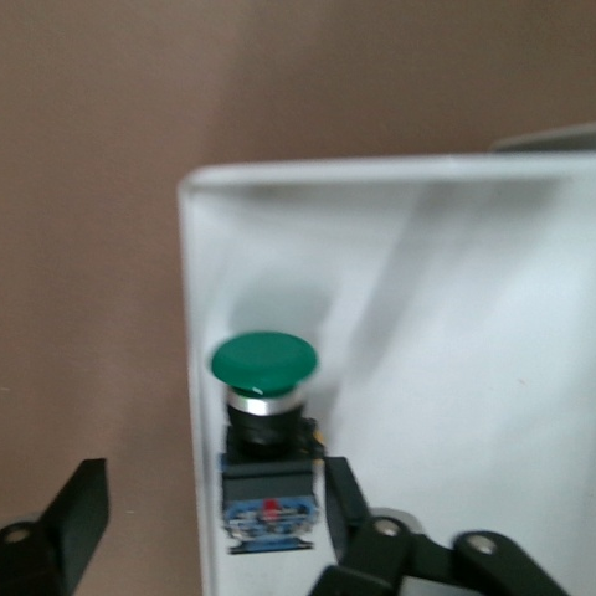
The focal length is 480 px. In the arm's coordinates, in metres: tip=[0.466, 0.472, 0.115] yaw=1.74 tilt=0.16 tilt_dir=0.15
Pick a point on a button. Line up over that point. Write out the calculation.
Button: pixel (265, 428)
Where the gripper would land: (214, 474)
Offset right in the image ≈ 0.017 m
Offset up in the image ≈ 0.016 m
Image right, in the arm's axes = (cos(yaw), sin(yaw)) = (cos(1.74), sin(1.74)) = (-0.168, 0.986)
Image up, in the arm's axes = (-sin(yaw), cos(yaw)) = (-0.986, -0.168)
Move = offset right × image right + offset up × image up = 0.017 × (-0.168, 0.986) + 0.016 × (-0.986, -0.168) = (-0.019, 0.014) m
New position = tip + move = (0.466, 0.472) + (-0.019, 0.014) = (0.447, 0.486) m
Distance to move = √((-0.019)² + 0.014²) = 0.024 m
Lined up to begin with (within 0.02 m)? 0.024 ≥ 0.02, so no
